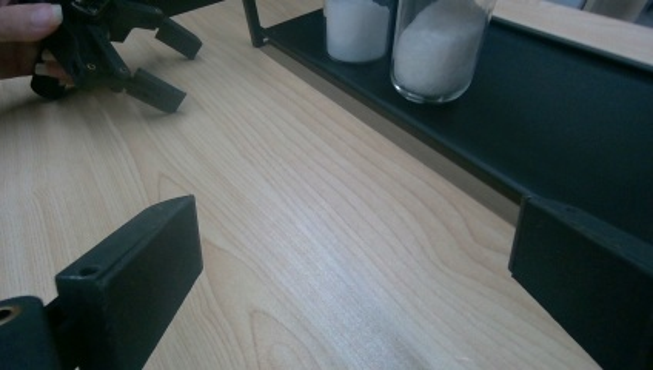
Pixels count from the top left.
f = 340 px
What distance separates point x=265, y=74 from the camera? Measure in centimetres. 31.1cm
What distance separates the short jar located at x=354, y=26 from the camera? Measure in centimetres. 26.6cm
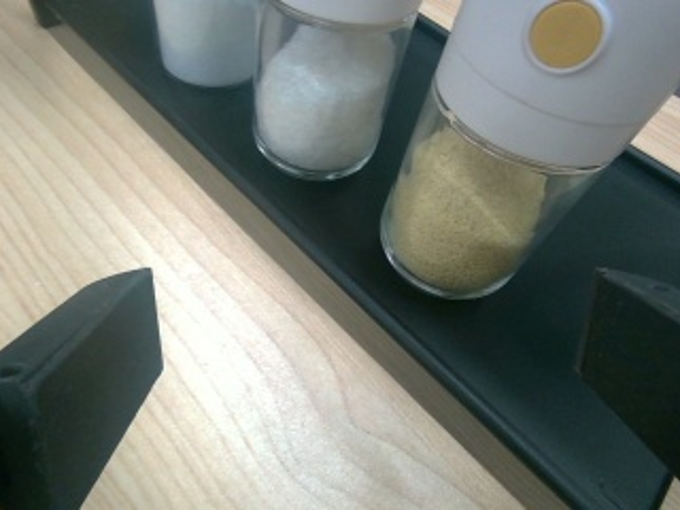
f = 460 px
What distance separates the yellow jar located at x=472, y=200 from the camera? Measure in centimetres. 15.2cm
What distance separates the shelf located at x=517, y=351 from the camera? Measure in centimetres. 18.3cm
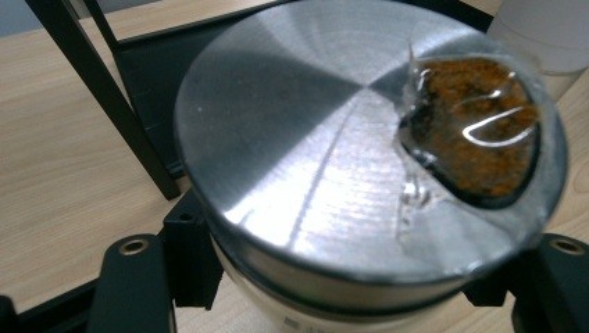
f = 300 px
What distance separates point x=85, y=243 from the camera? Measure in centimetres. 21.1cm
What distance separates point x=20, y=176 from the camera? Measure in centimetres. 23.5cm
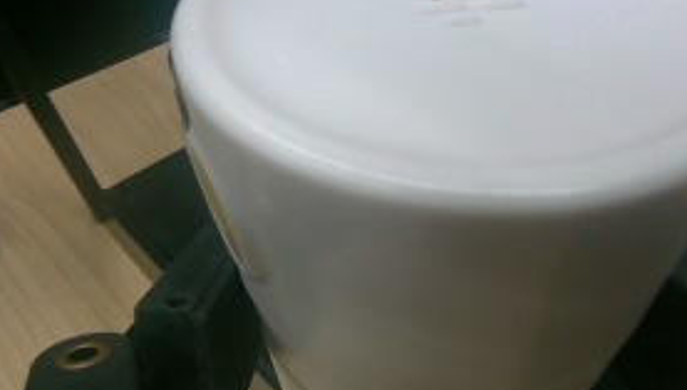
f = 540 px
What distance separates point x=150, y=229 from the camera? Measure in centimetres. 26.4cm
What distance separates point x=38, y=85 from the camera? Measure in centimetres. 24.6cm
